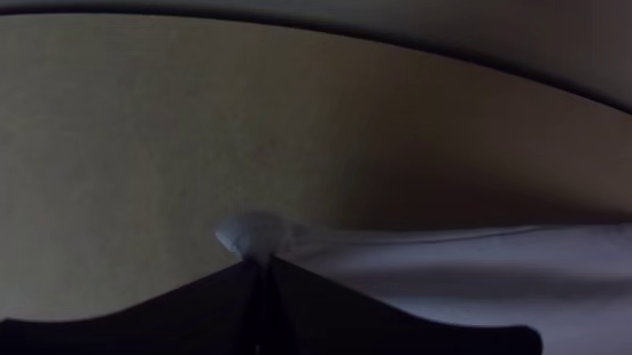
Please report the distance between the lens and pixel (279, 7). Measure in centimetres.
Answer:
Pixel (279, 7) appears at a camera distance of 20.9 cm.
What's the straight distance from pixel (123, 174) over to pixel (4, 158)? Measure in centimetres.
Answer:
The direct distance between pixel (123, 174) and pixel (4, 158) works out to 7.0 cm.
Tell me: pixel (384, 162) or pixel (123, 174), which is nearer the camera?
Answer:
Of the two, pixel (384, 162) and pixel (123, 174), the one nearest the camera is pixel (123, 174).
Could you estimate how far pixel (110, 93) is from the camera? Measure in centimetres.
Answer:
The estimated depth of pixel (110, 93) from the camera is 17.3 cm.
What depth does the camera see pixel (4, 158) at? Measure in centimetres.
Answer:
Looking through the camera, pixel (4, 158) is about 15.5 cm away.
Pixel (365, 117) vs pixel (84, 147): how much deeper into the scene is the first? Measure in centimetres.
Answer:
The depth of pixel (365, 117) exceeds that of pixel (84, 147) by 3.2 cm.
how far between pixel (110, 93) and pixel (84, 147)
Measure in centimetres.
Answer:
The straight-line distance between pixel (110, 93) and pixel (84, 147) is 3.0 cm.
